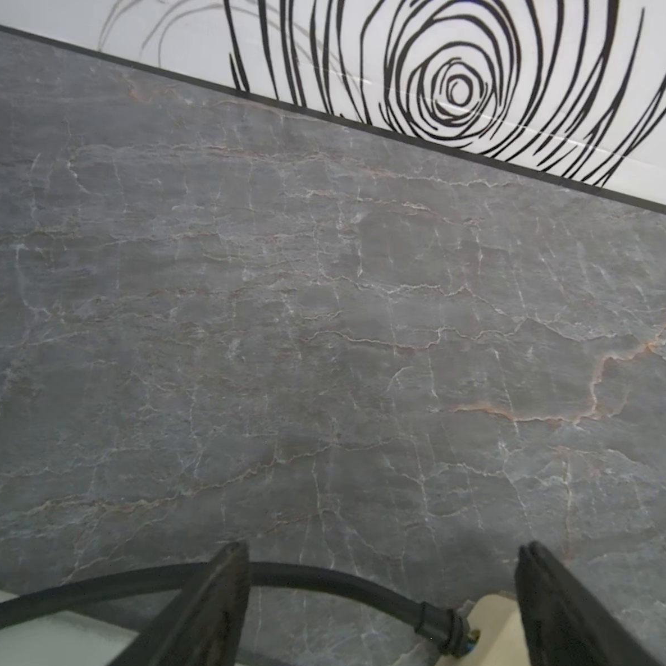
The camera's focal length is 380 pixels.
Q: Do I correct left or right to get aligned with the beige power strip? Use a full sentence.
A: Aligning the TCP with the beige power strip requires a shift to the right.
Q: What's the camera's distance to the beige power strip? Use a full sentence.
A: The beige power strip sits 5.6 inches from the camera.
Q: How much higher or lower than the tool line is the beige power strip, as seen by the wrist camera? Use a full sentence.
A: The vertical component of the beige power strip's offset from the gripper axis, in the wrist image, is 2.4 inches down.
